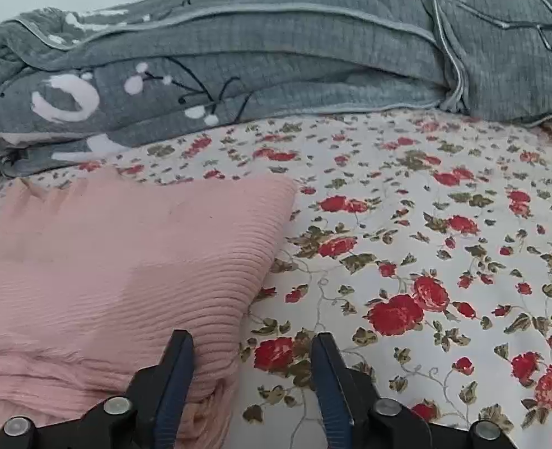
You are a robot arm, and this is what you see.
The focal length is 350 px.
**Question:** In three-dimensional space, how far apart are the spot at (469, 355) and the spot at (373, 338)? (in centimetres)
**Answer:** 4.1 cm

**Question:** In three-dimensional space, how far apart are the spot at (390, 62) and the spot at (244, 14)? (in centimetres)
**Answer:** 16.7 cm

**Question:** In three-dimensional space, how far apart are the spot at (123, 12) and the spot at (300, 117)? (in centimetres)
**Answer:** 34.5 cm

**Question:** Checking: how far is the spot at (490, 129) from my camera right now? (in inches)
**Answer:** Somewhere near 12.8 in.

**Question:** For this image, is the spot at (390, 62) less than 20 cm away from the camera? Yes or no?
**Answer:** No

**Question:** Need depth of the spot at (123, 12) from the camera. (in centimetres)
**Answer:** It's 42.9 cm away.

